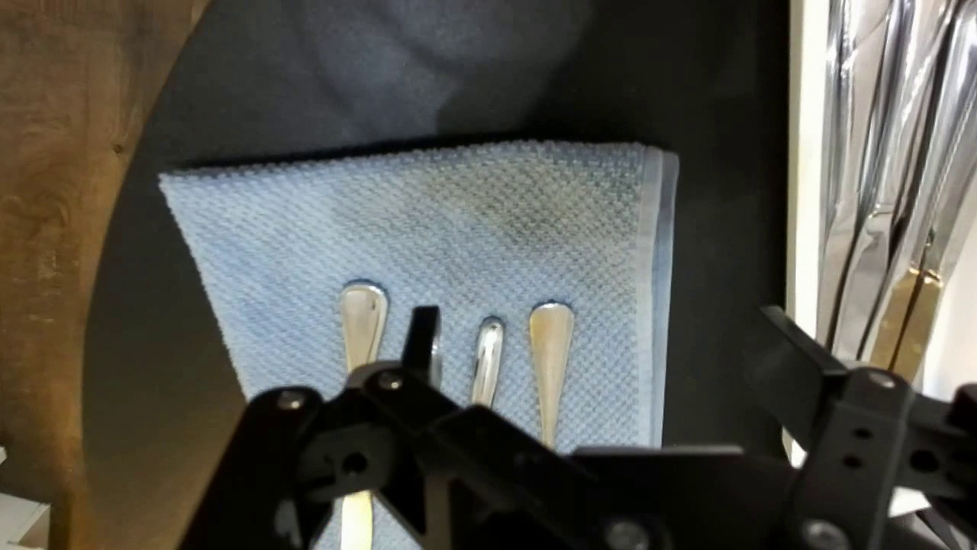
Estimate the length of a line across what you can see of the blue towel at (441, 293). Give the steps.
Actual span ≈ 21.5 cm
Opposite edges: (206, 289), (668, 298)
Span in pixels = sqrt((668 - 206)^2 + (298 - 289)^2) = 462 px
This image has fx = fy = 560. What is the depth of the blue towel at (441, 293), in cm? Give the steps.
Distance = focal length * actual span / span in pixels = 560 * 21.5 / 462 = 26.1 cm
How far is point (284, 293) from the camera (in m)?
0.26
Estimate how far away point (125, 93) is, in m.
1.03
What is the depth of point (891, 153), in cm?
22.9
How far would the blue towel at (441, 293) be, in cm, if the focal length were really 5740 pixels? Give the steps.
Distance = focal length * actual span / span in pixels = 5740 * 21.5 / 462 = 267.1 cm
